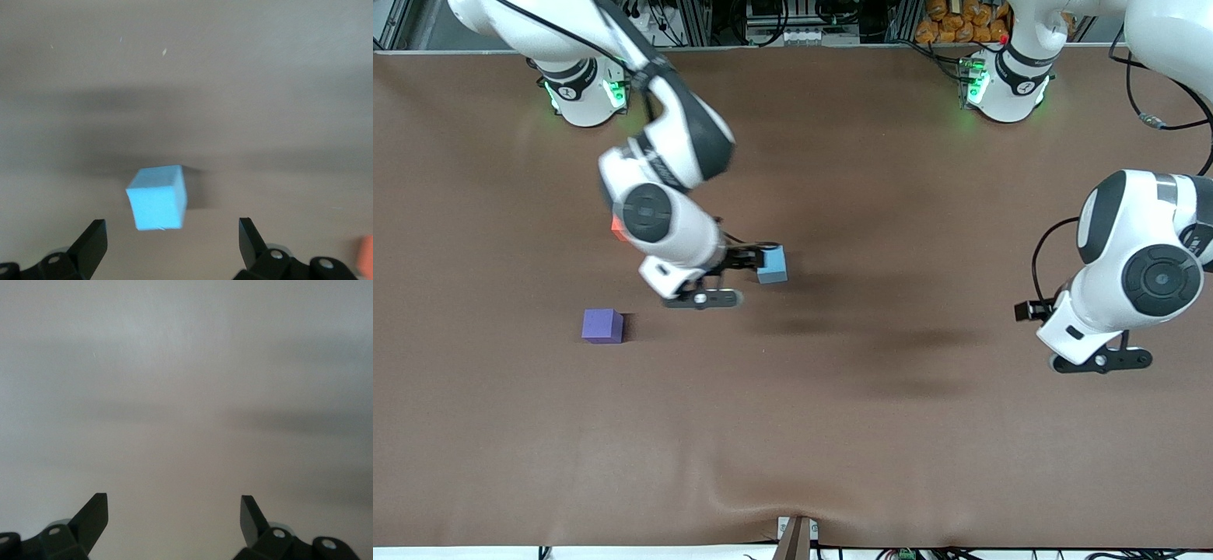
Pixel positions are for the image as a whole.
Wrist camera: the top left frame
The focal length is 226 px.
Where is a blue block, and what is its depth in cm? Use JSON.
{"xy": [157, 197], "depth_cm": 25.7}
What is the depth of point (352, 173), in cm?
29.2
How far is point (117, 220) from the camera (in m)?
0.370
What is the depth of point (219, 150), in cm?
30.9
